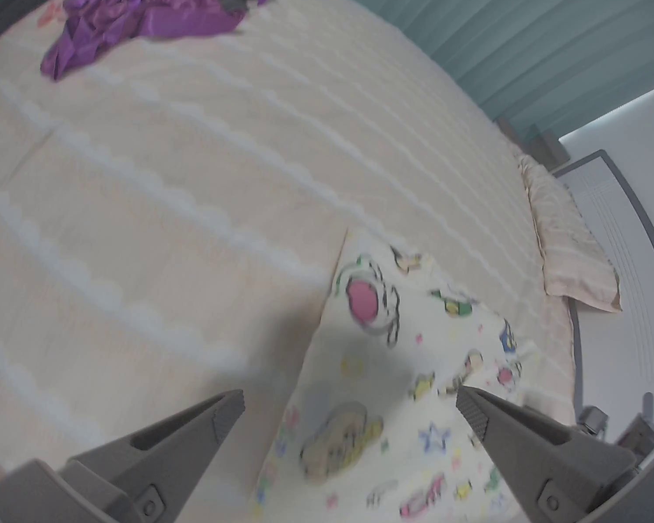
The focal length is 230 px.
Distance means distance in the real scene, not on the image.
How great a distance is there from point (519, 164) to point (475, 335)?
0.959 m

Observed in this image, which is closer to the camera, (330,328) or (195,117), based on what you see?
(330,328)

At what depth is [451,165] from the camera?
1.156ft

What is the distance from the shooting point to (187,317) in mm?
121

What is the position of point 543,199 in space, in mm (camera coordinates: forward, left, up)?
(575, -741, 236)

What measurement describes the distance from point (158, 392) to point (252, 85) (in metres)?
0.282

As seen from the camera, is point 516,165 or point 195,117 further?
point 516,165

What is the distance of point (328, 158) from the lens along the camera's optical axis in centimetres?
21.6

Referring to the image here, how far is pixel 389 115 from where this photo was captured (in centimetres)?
30.9

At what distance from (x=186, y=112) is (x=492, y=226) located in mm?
468

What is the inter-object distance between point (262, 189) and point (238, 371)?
0.427 feet

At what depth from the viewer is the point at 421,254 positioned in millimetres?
227

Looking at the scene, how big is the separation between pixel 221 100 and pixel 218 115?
0.083 feet

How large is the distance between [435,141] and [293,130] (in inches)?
11.10

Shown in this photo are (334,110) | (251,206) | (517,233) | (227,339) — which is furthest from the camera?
(517,233)

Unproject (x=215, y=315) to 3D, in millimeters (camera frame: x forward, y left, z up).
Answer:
(128, 68, -31)

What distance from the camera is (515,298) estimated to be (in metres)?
0.317

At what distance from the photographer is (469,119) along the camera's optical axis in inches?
23.43

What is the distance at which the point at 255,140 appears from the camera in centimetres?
18.5

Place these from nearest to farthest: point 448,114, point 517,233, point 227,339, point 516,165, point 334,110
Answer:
point 227,339 < point 334,110 < point 517,233 < point 448,114 < point 516,165

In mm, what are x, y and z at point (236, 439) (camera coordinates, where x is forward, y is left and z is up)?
(105, 55, -102)

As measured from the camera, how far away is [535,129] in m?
0.989

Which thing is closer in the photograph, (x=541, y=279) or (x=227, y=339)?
(x=227, y=339)
